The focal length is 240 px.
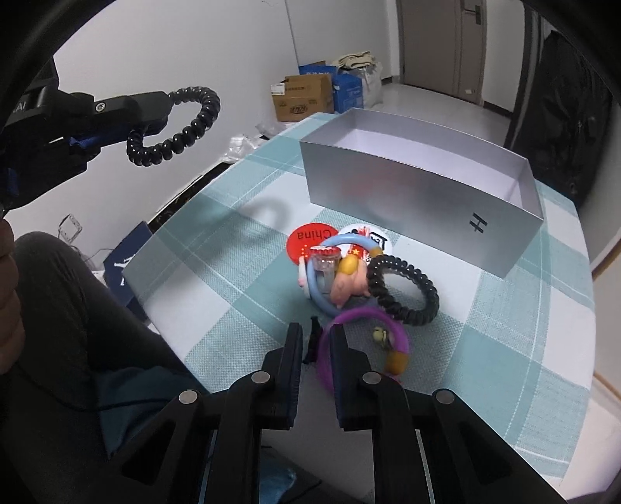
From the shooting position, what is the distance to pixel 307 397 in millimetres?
120

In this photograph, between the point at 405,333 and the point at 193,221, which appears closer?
the point at 405,333

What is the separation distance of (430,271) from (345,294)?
6.7 cm

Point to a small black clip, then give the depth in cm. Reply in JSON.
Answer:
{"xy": [313, 341], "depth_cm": 13.4}

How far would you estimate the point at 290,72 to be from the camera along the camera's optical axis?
3.189ft

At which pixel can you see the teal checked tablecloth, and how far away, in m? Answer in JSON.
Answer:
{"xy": [241, 271], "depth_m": 0.176}

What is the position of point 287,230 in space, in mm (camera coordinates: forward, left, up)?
(195, 25, 32)

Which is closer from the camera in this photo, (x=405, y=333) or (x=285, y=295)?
(x=405, y=333)

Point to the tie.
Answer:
[183,128]

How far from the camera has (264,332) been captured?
14.6cm

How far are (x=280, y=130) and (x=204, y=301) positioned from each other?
42.62 inches

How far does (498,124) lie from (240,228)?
7.051 ft

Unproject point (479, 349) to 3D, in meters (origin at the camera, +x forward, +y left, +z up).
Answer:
(0.119, -0.102, -0.051)

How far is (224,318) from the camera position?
15.5 centimetres

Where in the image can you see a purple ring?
(384, 330)

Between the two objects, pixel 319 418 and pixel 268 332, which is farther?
pixel 268 332

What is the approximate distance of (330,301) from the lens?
14.6 centimetres

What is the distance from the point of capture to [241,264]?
18.0 cm

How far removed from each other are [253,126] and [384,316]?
3.971 ft

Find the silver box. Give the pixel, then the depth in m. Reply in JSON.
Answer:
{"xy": [419, 202], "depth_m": 0.145}

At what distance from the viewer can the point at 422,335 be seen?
0.13m

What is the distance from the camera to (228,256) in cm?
18.7
